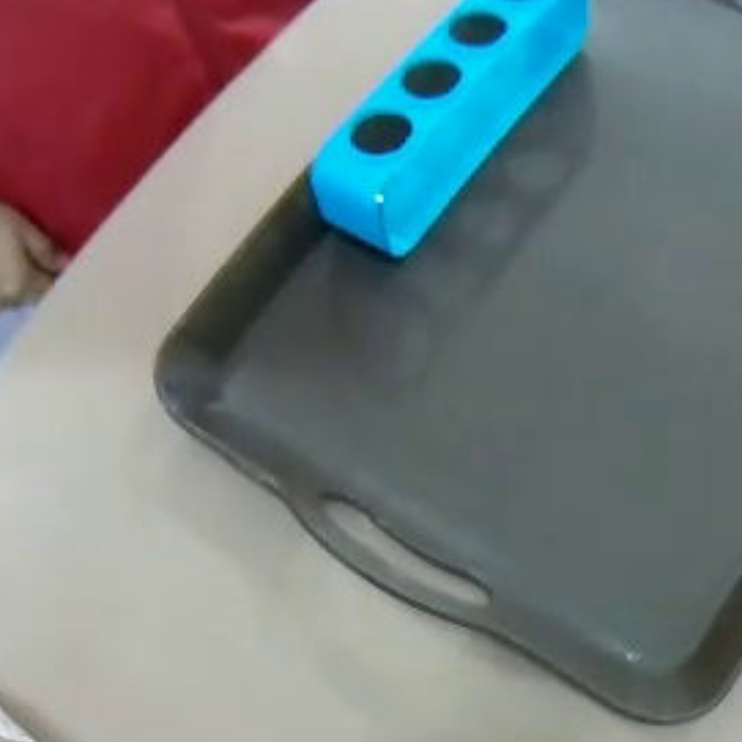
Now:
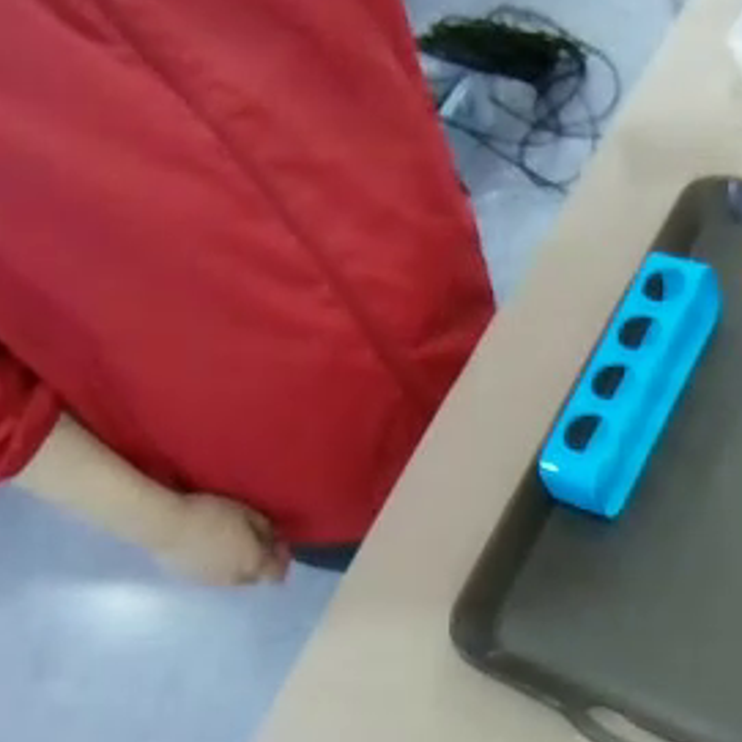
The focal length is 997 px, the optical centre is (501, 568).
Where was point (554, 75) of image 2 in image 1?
out of view
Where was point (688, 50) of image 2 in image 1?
out of view
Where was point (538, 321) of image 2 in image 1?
[354, 26]
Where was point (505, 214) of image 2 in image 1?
hidden
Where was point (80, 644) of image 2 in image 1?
out of view
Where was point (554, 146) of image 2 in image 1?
out of view
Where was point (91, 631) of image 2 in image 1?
out of view
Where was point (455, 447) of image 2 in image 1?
[218, 155]
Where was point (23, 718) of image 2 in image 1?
out of view
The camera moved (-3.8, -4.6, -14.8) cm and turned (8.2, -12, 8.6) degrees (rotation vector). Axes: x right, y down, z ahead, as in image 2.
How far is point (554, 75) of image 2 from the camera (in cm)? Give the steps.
Match in image 1: out of view, so can't triangulate
Depth by eye ≈ 199.1 cm
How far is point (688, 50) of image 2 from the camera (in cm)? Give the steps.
Match in image 1: out of view, so can't triangulate
Depth by eye ≈ 75.1 cm
